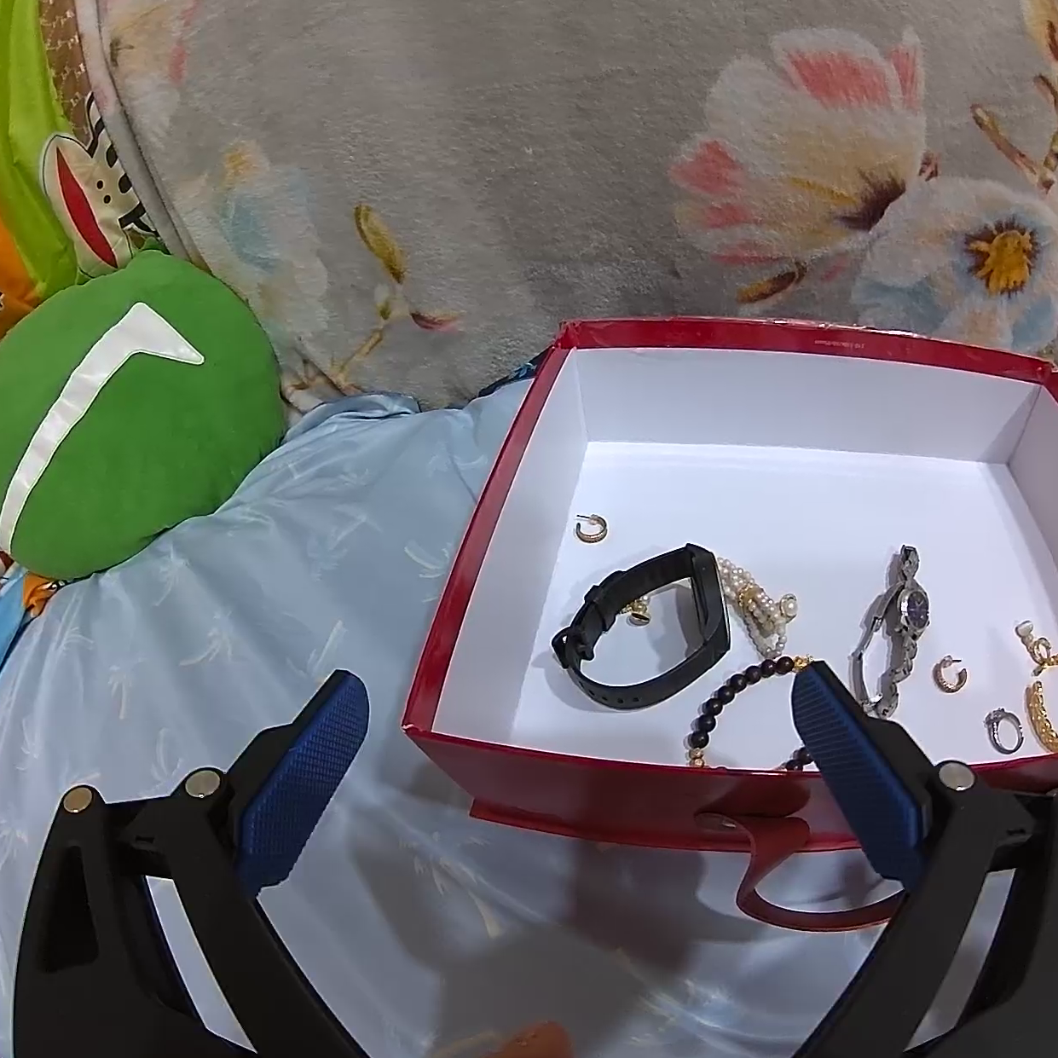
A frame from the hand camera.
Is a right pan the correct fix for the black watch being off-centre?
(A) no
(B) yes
(B)
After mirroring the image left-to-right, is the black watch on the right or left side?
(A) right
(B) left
(B)
